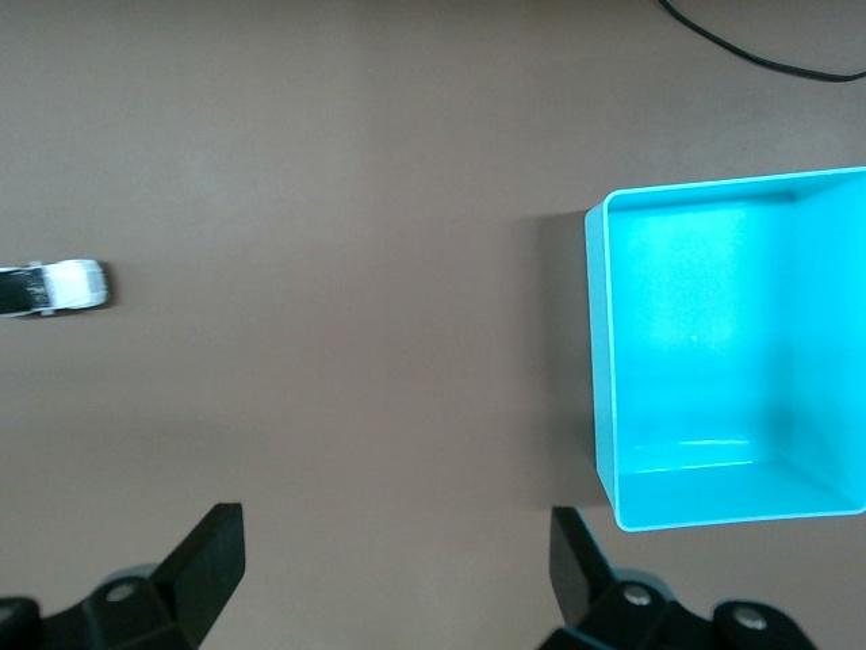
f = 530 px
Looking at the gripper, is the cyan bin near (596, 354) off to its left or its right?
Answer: Right.
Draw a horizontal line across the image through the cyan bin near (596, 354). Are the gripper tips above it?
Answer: No.
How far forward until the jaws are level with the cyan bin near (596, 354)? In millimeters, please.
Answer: 371 mm ahead.
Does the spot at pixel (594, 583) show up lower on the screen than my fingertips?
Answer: Yes.
